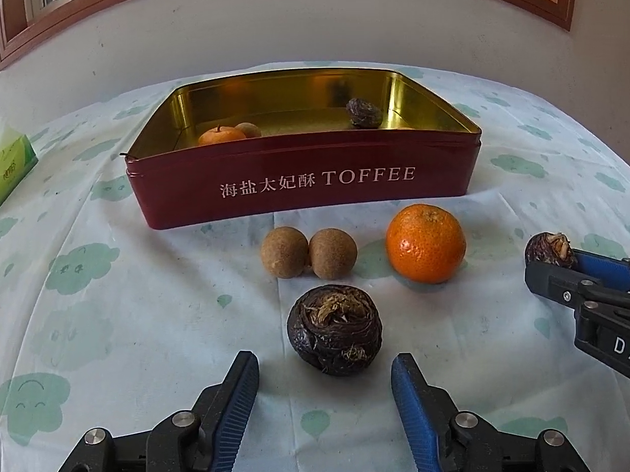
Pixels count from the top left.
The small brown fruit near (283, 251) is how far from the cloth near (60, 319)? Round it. 0.14 metres.
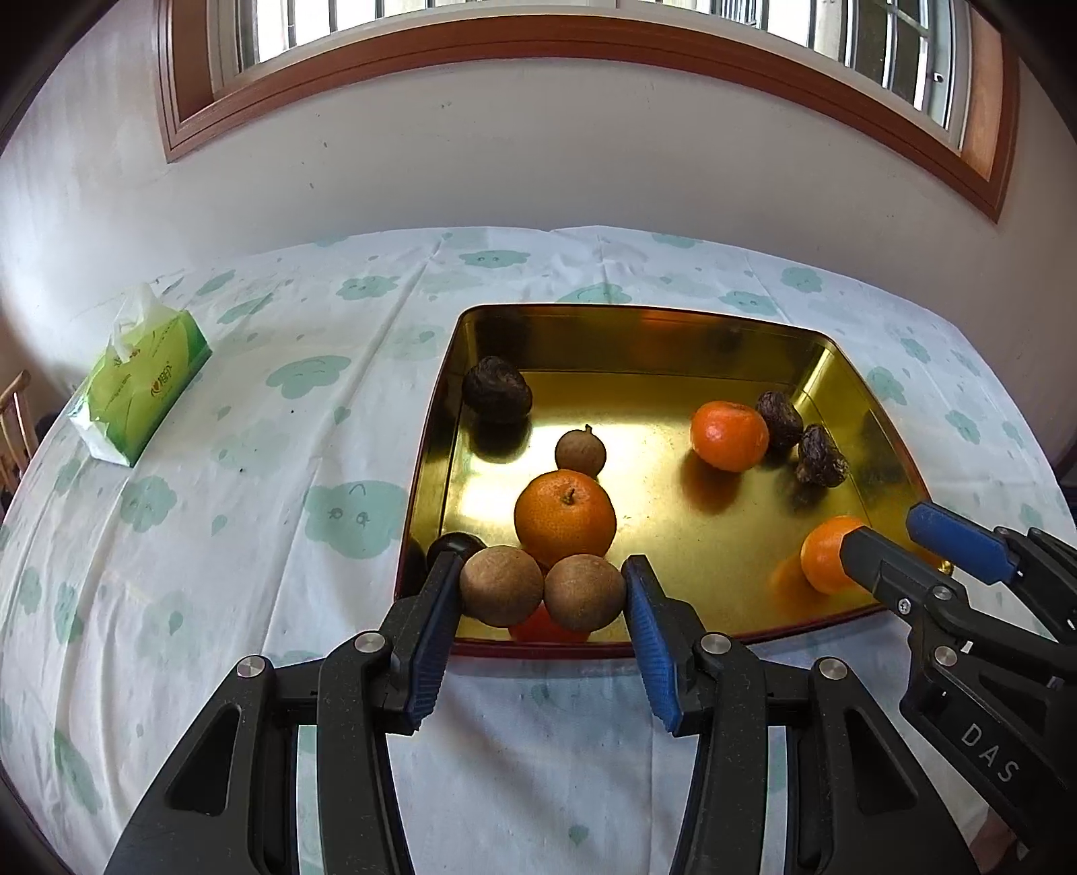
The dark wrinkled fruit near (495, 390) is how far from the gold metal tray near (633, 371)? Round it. 0.09 metres.
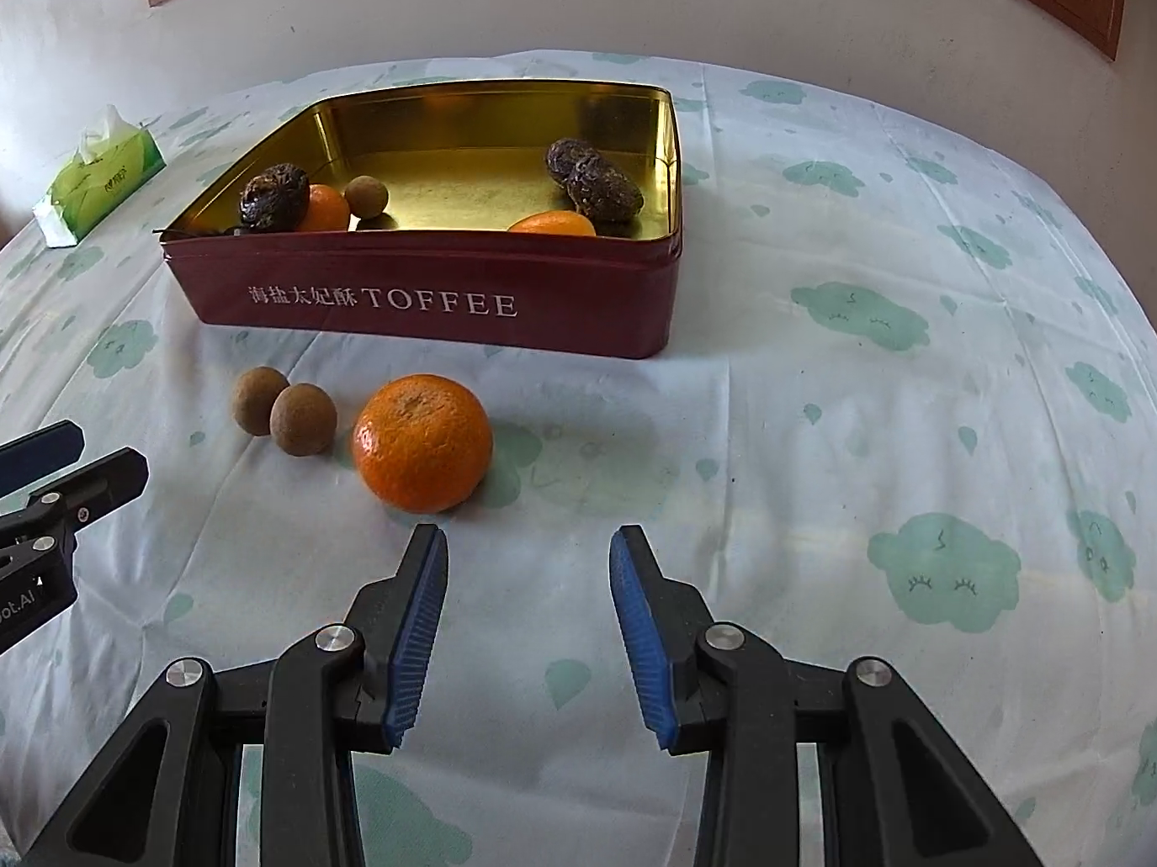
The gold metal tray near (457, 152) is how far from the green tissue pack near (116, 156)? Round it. 0.36 metres.
